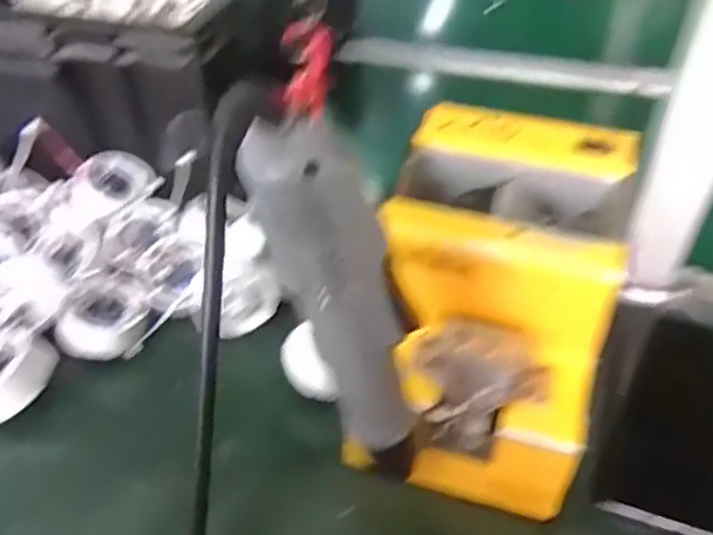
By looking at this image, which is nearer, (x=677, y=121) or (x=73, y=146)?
(x=677, y=121)

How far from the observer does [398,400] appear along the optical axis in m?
0.302

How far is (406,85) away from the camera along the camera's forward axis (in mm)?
919

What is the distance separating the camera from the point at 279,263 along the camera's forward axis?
0.821 feet

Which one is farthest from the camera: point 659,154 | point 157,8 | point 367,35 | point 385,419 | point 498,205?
point 367,35

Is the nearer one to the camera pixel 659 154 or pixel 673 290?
pixel 659 154

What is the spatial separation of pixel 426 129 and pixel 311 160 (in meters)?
0.200

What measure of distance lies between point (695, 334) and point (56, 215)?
494 millimetres

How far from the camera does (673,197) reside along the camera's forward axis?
42.8cm

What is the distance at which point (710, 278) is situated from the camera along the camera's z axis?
497mm

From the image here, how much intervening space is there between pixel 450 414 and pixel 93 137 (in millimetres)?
375

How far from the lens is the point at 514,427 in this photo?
0.333 m

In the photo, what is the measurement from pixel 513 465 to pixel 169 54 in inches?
13.60

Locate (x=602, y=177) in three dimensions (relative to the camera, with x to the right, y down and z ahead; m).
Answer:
(0.138, -0.050, 0.372)

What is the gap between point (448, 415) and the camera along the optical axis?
1.112 ft

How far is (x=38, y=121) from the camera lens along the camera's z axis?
0.551 meters

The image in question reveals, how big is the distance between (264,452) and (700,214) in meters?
0.321

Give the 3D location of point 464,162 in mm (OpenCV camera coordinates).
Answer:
(63, -61, 387)

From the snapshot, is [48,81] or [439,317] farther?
[48,81]

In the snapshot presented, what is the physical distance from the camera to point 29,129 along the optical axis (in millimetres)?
556

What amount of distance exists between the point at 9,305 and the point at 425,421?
312mm

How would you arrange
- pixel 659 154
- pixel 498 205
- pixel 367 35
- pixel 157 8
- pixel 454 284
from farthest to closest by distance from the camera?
pixel 367 35 → pixel 157 8 → pixel 659 154 → pixel 498 205 → pixel 454 284

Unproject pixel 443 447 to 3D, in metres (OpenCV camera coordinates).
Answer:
(0.046, 0.094, 0.344)
